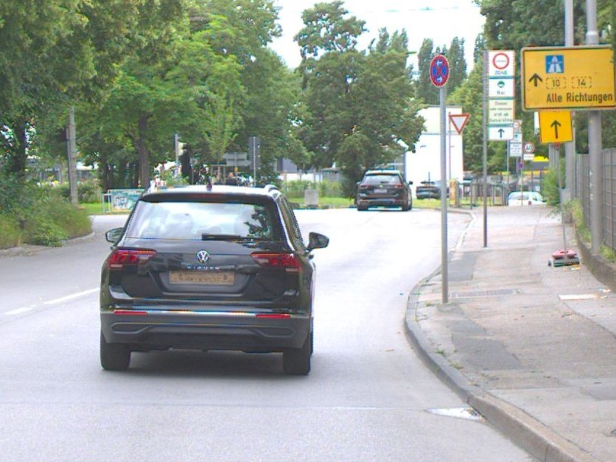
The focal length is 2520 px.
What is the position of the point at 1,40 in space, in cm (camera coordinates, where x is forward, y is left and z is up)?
(5907, 720, 443)

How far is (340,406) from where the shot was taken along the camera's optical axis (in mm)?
18375

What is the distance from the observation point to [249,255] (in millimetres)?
20485

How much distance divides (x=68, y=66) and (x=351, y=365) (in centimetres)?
4709

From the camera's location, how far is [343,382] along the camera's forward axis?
2066 centimetres

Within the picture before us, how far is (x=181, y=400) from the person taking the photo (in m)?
18.7

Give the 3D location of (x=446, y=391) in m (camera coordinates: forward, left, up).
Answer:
(19.93, -1.09, -1.25)

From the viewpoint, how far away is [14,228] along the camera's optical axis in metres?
56.7

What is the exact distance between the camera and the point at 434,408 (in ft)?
60.3

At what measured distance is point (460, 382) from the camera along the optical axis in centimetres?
2082

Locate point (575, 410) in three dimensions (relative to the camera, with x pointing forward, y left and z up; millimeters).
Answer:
(16766, -1763, -1174)

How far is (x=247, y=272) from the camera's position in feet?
67.8

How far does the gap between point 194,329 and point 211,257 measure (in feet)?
1.95

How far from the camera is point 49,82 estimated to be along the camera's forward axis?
220 ft
